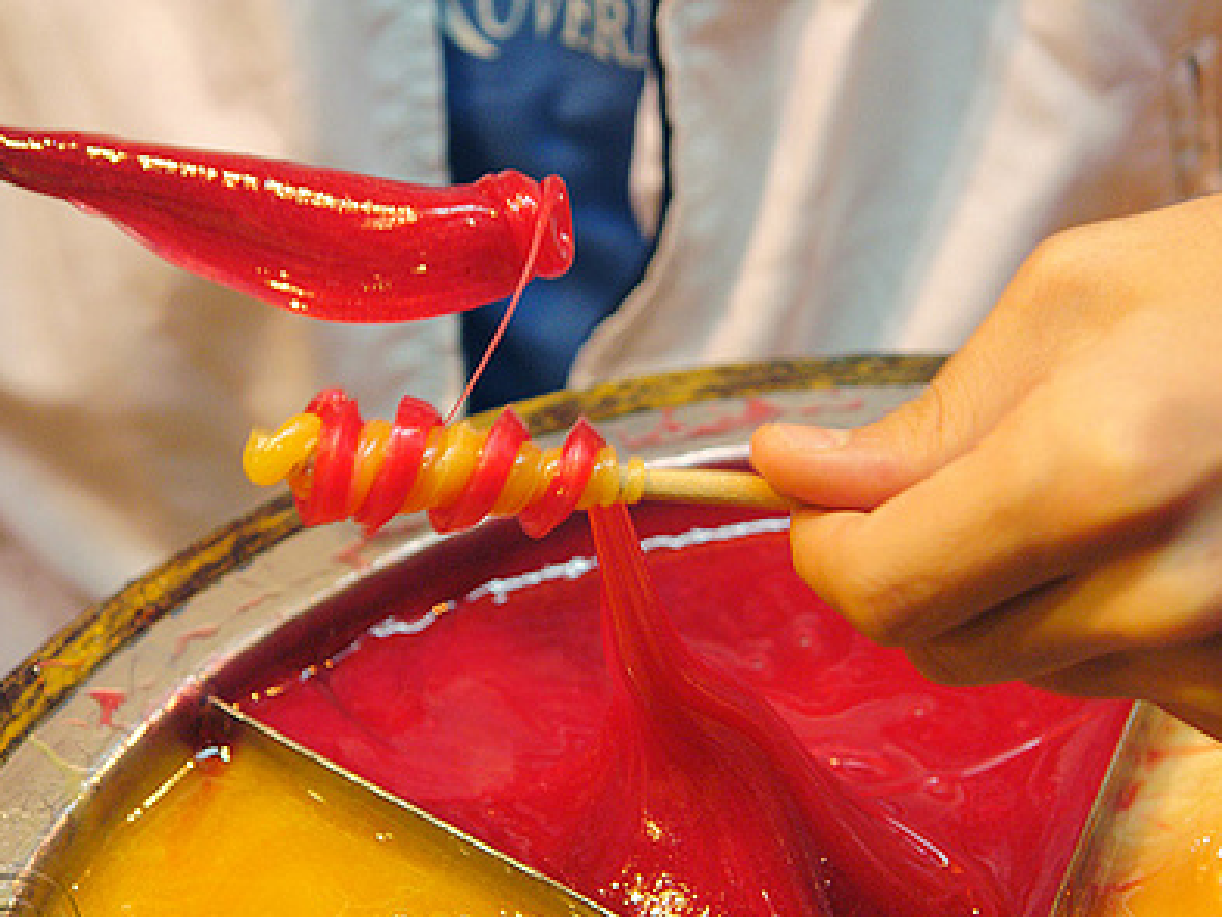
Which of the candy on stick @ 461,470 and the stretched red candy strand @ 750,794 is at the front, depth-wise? the candy on stick
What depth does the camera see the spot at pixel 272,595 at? approx. 50.6 centimetres
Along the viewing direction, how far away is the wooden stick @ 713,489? approx. 40.2 centimetres
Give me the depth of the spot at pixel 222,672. approx. 49.0 centimetres
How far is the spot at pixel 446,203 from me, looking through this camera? approx. 41.3 centimetres
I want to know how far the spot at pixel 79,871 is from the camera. approx. 45.6 centimetres
